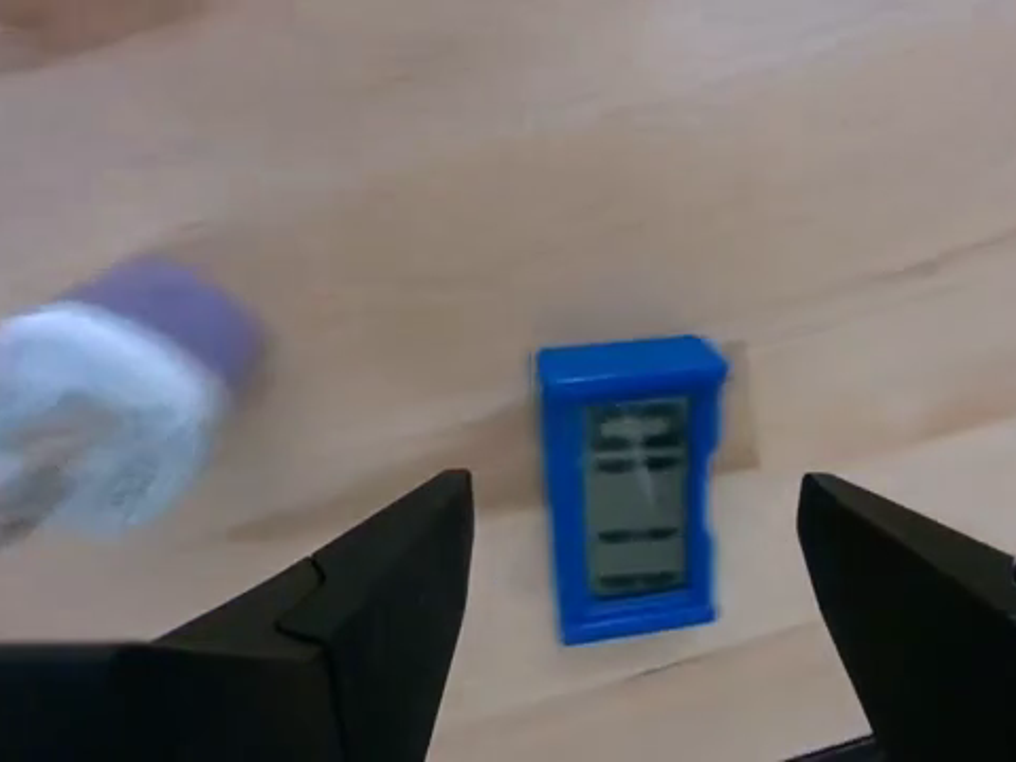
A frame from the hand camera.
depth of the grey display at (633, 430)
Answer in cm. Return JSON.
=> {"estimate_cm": 12.7}
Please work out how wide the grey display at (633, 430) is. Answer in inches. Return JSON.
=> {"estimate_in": 0.8}
